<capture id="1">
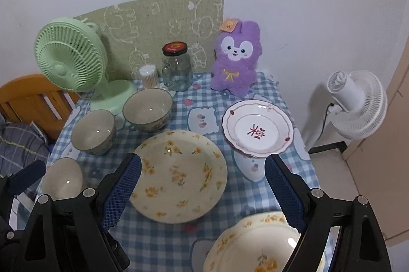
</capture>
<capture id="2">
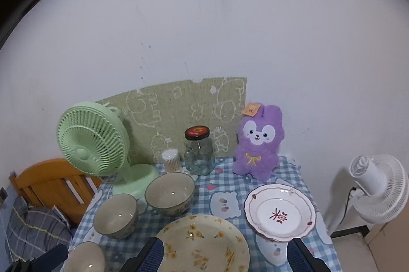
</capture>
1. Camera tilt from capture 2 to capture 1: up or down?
down
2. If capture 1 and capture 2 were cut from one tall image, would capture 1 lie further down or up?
down
